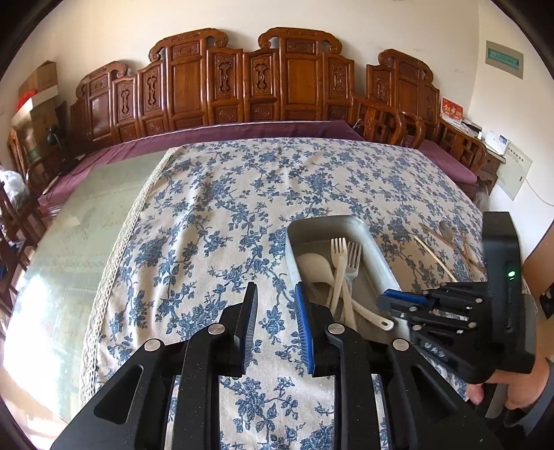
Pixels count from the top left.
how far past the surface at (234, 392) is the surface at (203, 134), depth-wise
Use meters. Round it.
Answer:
about 0.82 metres
